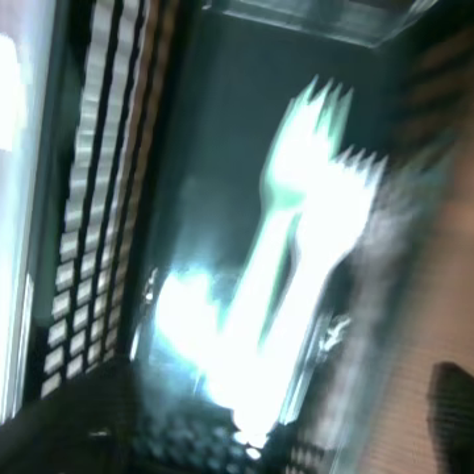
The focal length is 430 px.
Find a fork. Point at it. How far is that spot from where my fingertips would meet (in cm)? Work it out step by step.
Where the fingertips would meet: at (280, 392), depth ≈ 9.5 cm
Fork: at (336, 208), depth ≈ 22.7 cm
Ahead = object depth - fingertip depth = 22.7 - 9.5 = 13.2 cm
Right of the fingertips ≈ 2.9 cm
Down from the fingertips ≈ -4.9 cm
Straight-line distance = √(ahead² + right² + down²) = √(13.2² + 2.9² + (-4.9)²) = 14.4 cm
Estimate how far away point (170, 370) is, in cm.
25.4
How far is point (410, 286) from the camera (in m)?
0.233
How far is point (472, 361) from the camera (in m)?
0.238
